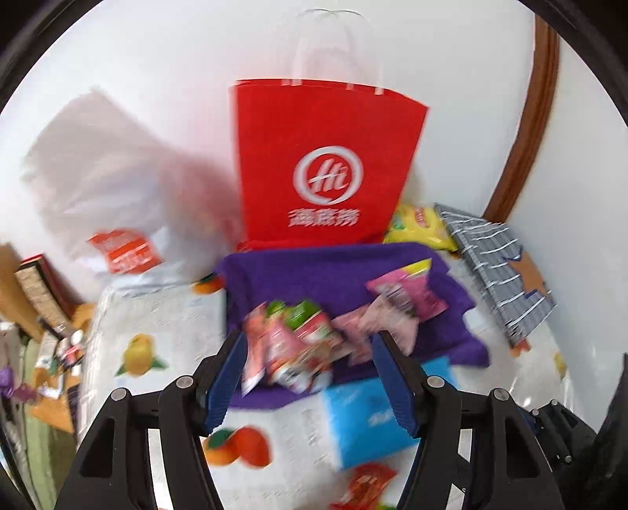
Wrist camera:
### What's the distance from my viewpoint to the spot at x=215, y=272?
roughly 36.5 cm

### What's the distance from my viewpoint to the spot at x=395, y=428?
roughly 18.6 cm

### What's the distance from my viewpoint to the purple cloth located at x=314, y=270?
roughly 37.4 cm

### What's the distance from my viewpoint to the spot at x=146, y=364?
roughly 25.2 cm

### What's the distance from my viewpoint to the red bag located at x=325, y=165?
roughly 27.3 cm

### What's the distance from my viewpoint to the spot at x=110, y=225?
roughly 19.7 cm

